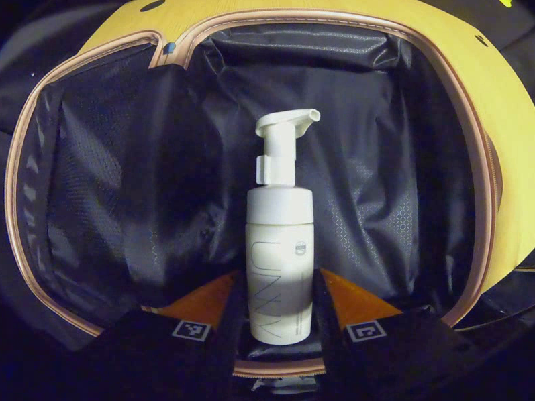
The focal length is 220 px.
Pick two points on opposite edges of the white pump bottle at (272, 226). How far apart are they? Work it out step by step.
Physical size: about 3.5 cm
Edges: (245, 226), (313, 228)
Apparent size = sqrt((313 - 245)^2 + (228 - 226)^2) = 68 px
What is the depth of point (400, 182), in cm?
17.6
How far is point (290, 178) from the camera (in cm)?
11.5
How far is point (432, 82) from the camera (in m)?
0.146
